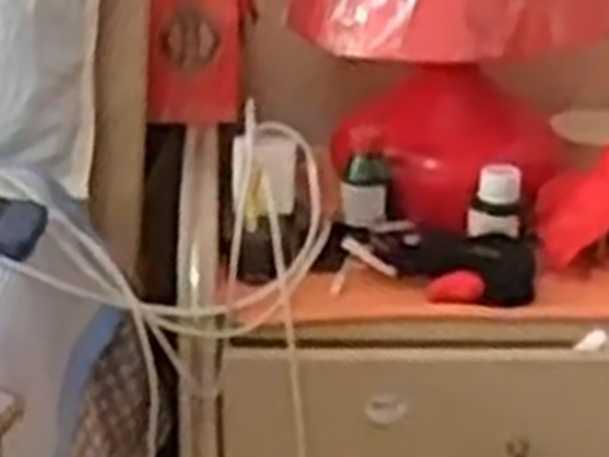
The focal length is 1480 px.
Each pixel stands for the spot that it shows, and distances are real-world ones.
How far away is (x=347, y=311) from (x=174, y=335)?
141mm

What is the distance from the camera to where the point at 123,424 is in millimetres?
1142

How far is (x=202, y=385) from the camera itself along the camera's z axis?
3.548ft

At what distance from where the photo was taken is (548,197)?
1260 mm

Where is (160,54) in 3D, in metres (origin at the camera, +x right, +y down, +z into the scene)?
(-0.130, -0.157, 1.334)

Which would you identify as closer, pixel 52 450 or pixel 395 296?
pixel 52 450

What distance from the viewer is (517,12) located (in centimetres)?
115.6

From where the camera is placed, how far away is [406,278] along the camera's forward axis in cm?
114.8

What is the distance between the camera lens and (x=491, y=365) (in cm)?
110.7

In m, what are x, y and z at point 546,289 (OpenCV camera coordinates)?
(0.179, 0.046, 1.137)

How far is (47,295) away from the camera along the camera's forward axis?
0.977 m

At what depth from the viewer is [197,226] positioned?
1159mm

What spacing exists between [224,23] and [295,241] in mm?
279

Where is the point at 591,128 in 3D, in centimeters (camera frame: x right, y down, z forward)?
(25.4, -8.9, 137.9)

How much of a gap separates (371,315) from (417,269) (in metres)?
0.064

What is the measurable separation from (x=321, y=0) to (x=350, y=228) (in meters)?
0.182

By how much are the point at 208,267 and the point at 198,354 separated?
0.239ft

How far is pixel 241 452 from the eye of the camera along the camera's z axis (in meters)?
1.116

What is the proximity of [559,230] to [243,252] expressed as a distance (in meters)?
0.250
